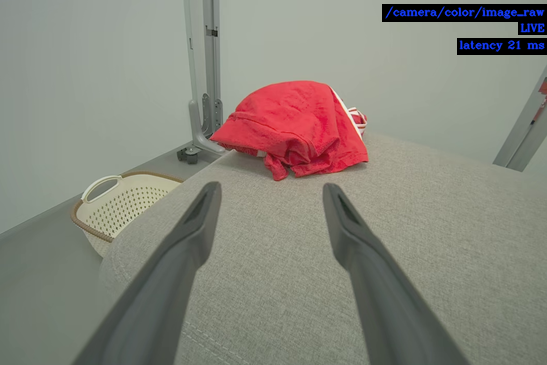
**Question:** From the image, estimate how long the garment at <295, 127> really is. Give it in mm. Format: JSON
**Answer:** {"answer_mm": 222}

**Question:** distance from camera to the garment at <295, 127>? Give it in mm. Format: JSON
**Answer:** {"answer_mm": 339}

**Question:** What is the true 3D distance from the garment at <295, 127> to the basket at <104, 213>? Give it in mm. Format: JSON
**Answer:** {"answer_mm": 578}

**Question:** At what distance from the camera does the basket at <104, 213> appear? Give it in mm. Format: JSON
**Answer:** {"answer_mm": 651}

